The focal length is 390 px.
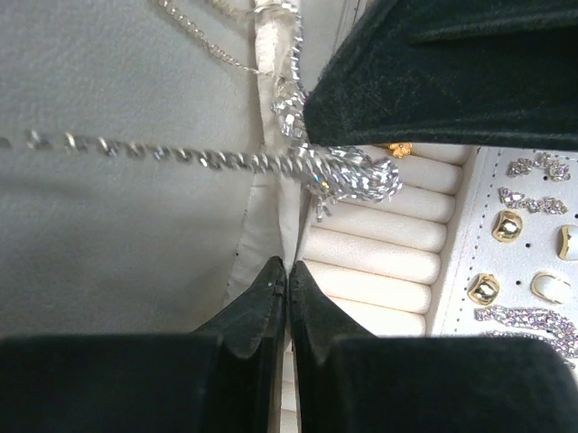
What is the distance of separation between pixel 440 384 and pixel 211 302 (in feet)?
0.434

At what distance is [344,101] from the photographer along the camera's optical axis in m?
0.096

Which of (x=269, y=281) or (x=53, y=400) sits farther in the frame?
(x=269, y=281)

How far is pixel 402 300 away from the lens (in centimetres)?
16.4

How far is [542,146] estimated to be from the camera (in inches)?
3.14

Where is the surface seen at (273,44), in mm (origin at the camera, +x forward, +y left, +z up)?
(132, 5, 58)

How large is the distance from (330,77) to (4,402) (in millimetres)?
87

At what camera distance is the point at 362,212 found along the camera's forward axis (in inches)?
6.47

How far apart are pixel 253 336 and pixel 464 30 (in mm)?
73

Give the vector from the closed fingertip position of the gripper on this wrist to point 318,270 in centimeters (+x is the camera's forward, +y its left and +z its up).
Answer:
(1.7, -1.3, -0.4)

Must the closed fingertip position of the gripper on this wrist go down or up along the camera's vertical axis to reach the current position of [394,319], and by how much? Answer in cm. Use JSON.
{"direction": "down", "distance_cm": 2.5}

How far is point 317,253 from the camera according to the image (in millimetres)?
165

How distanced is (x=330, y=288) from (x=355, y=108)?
3.55 inches

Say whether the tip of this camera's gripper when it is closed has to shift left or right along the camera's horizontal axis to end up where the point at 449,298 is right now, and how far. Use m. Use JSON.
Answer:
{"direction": "right", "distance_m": 0.067}

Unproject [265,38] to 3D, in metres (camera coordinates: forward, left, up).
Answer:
(0.133, 0.008, 0.061)

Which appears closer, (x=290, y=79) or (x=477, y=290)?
(x=290, y=79)

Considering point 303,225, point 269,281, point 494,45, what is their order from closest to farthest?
1. point 494,45
2. point 269,281
3. point 303,225

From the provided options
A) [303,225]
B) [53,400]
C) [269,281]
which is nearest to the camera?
[53,400]

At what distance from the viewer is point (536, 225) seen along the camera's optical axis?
15.8cm

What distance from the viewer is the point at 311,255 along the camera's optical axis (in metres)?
0.166

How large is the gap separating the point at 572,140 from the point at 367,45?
46mm

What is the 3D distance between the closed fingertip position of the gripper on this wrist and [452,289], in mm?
70

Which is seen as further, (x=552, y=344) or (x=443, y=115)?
(x=552, y=344)

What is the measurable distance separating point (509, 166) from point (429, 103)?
0.093 m

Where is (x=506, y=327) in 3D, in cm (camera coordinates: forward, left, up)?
(15.9, -9.0, -4.6)

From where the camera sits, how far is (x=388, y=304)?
165 mm

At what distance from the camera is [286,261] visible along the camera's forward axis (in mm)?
139
